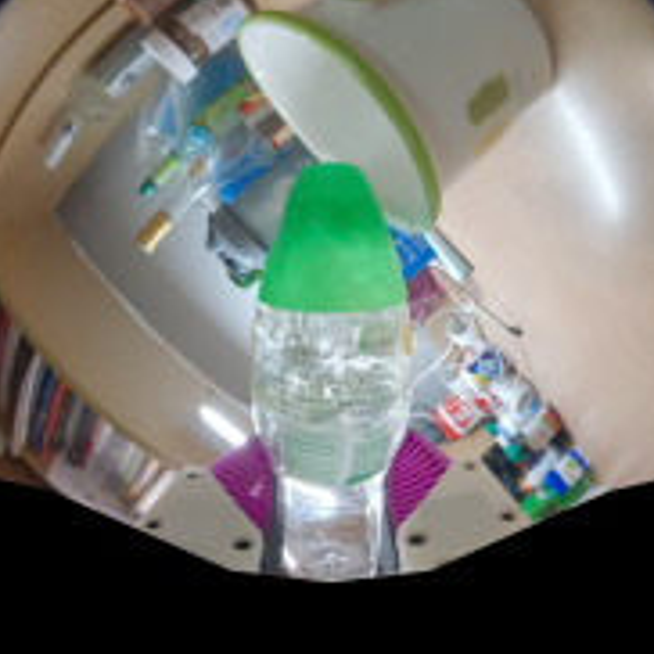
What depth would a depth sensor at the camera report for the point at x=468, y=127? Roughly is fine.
0.07 meters
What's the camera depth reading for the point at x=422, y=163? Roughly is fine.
0.06 meters
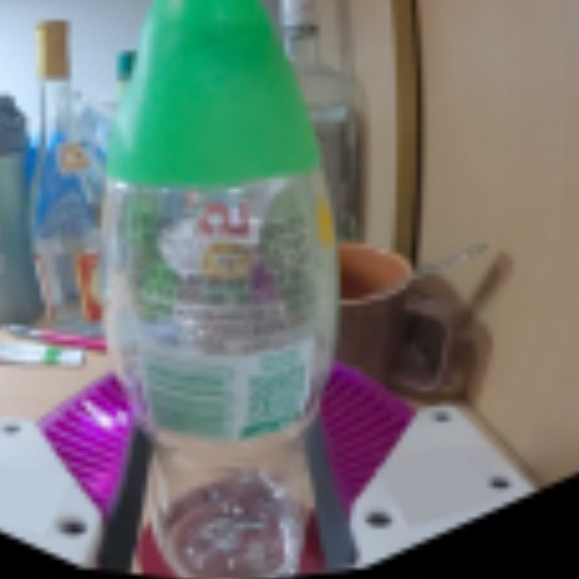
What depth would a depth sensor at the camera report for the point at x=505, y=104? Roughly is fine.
0.22 meters
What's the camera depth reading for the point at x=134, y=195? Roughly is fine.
0.09 meters
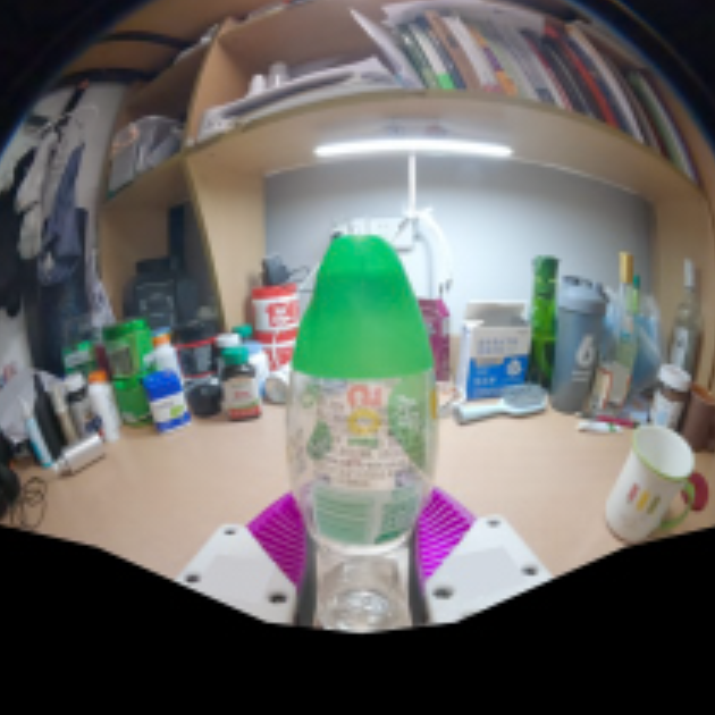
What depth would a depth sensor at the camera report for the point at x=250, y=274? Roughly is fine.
0.60 meters
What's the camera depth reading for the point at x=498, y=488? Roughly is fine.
0.27 meters
